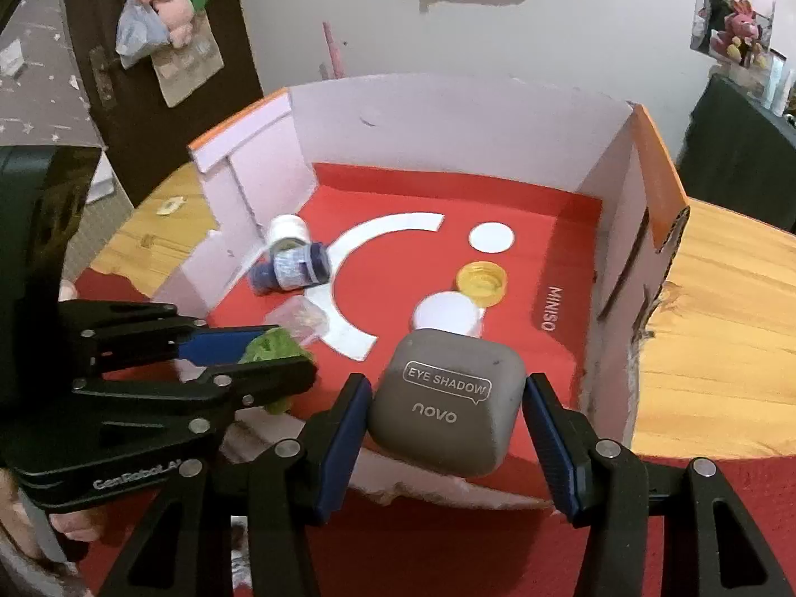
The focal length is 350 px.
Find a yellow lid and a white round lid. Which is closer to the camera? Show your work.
Yellow lid: at (480, 280), depth ~ 22.1 cm
White round lid: at (446, 310), depth ~ 20.0 cm
Compare the depths: 20.0 < 22.1
Closer: white round lid
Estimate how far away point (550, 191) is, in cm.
24.0
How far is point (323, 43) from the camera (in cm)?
98.5
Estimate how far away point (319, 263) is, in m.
0.219
